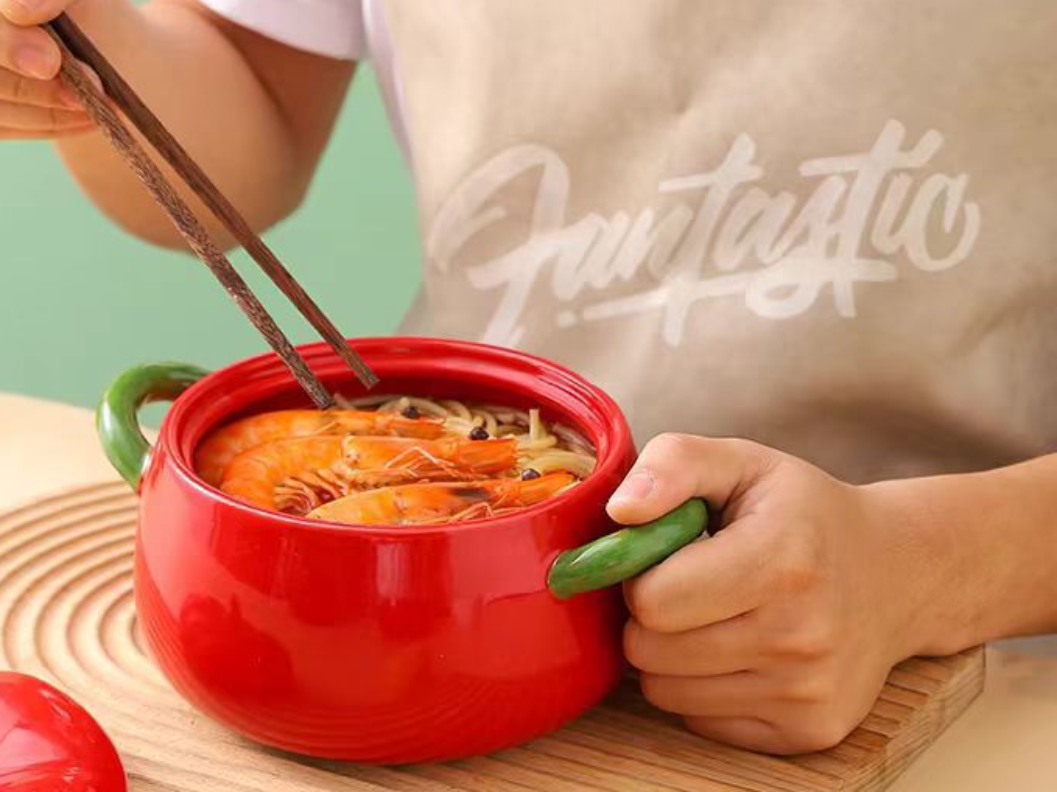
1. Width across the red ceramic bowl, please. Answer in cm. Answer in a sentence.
I'd say 14.8 cm.
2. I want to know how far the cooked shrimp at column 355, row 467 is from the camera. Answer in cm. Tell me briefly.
Close to 86.2 cm.
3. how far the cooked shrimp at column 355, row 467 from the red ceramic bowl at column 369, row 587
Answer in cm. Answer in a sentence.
It's about 5.9 cm.
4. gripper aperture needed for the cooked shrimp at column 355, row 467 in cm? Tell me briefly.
Roughly 1.7 cm.
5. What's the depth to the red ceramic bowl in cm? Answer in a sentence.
The red ceramic bowl sits about 81.5 cm away.
